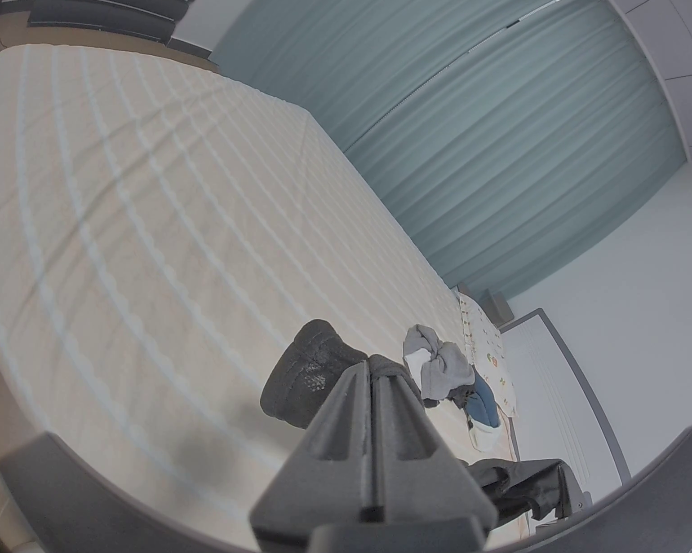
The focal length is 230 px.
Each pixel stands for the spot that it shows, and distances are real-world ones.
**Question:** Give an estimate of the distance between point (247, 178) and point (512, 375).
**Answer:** 1.558 m

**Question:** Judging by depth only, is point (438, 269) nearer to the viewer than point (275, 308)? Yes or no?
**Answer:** No

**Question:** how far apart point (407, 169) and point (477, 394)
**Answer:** 1.357 m

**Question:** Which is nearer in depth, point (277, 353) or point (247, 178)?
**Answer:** Point (277, 353)

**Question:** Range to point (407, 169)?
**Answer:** 1.431 m

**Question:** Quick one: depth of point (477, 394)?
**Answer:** 0.656 m

